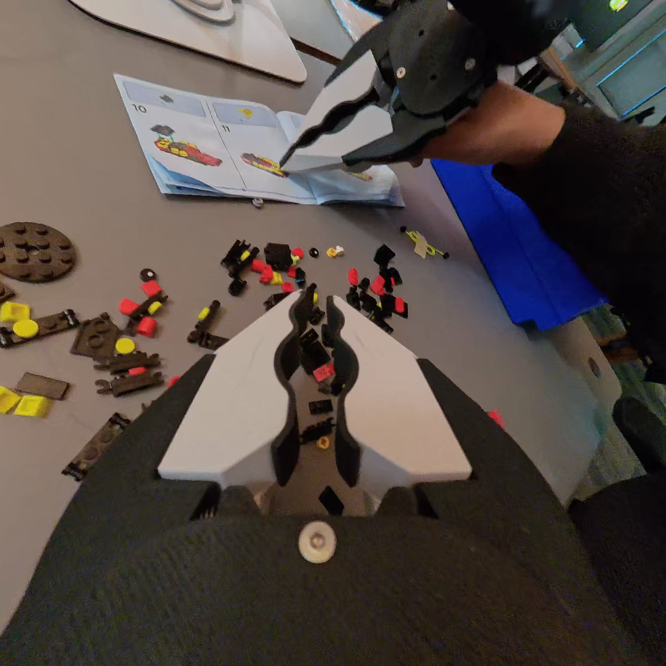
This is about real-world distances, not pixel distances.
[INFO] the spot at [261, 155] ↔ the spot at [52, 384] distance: 0.223 m.
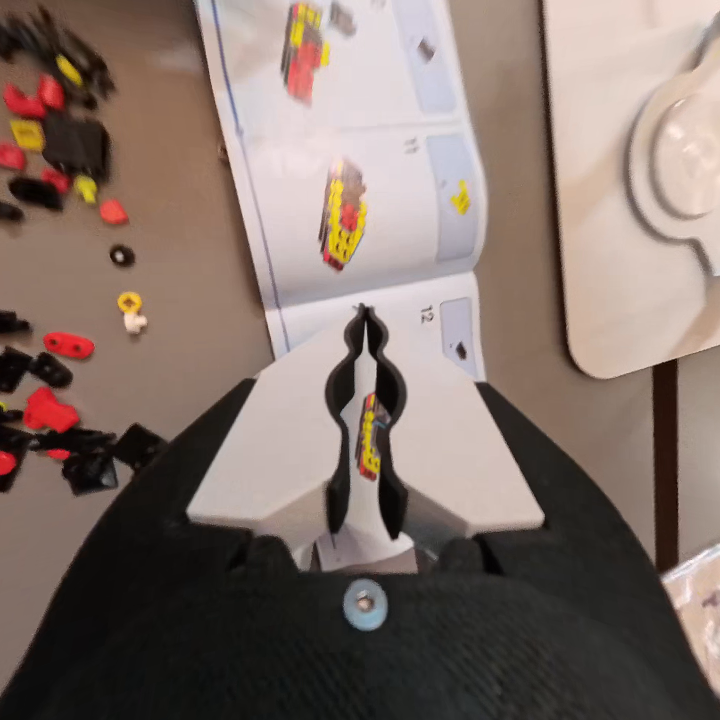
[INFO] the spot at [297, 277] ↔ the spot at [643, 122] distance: 0.195 m.
